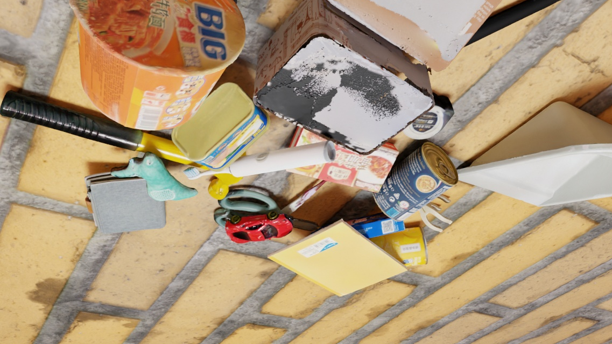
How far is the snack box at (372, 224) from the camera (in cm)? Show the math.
Edges: (346, 221), (404, 228)
True size parallel to the image plane: about 9.8 cm
Size in pixels = sqrt((404 - 346)^2 + (228 - 221)^2) = 58 px
Focal length: about 490 px
Depth = focal length * true size / size in pixels = 490 * 9.8 / 58 = 82.8 cm
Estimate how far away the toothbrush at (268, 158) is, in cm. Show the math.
Edges: (187, 177), (335, 150)
True size parallel to the image plane: about 19.0 cm
Size in pixels = sqrt((335 - 187)^2 + (177 - 150)^2) = 150 px
Depth = focal length * true size / size in pixels = 490 * 19.0 / 150 = 62.1 cm
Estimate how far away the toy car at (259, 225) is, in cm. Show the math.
Edges: (225, 230), (293, 225)
True size parallel to the image plane: about 10.7 cm
Size in pixels = sqrt((293 - 225)^2 + (230 - 225)^2) = 68 px
Depth = focal length * true size / size in pixels = 490 * 10.7 / 68 = 77.1 cm
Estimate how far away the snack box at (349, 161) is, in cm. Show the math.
Edges: (289, 146), (393, 164)
True size parallel to the image plane: about 15.0 cm
Size in pixels = sqrt((393 - 289)^2 + (164 - 146)^2) = 106 px
Depth = focal length * true size / size in pixels = 490 * 15.0 / 106 = 69.3 cm
